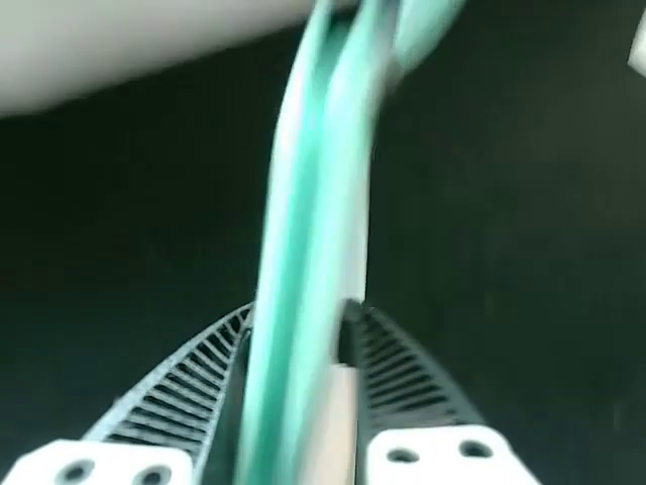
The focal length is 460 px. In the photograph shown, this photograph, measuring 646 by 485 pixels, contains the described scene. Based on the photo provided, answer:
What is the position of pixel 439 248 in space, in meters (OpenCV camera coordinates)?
(0.073, 0.006, 0.261)

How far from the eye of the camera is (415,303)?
0.829 ft

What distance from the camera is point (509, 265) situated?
0.798 feet

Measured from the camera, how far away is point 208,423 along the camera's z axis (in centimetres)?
8.5

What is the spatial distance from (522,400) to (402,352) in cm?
14.4

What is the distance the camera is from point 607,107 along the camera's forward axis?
26.5cm

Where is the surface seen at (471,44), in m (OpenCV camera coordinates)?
(0.112, -0.135, 0.324)

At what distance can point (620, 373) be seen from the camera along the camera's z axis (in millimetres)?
206

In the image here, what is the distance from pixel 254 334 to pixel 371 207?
0.617 ft

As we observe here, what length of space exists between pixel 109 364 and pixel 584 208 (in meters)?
0.302

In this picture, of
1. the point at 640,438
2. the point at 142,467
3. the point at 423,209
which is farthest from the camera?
the point at 423,209

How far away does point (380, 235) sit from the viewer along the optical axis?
0.280 m

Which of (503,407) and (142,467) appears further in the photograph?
(503,407)

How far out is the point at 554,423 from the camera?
0.207 m

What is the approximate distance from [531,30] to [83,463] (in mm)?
349

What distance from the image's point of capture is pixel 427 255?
0.262 m

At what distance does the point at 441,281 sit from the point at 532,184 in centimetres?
7.6

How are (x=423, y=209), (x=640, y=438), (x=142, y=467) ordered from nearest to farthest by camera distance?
(x=142, y=467)
(x=640, y=438)
(x=423, y=209)

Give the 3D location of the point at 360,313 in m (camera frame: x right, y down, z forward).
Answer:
(0.013, 0.020, 0.121)

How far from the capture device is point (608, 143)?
25.5 cm

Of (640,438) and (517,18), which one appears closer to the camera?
(640,438)

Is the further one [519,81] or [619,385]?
[519,81]

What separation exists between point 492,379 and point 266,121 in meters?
0.244
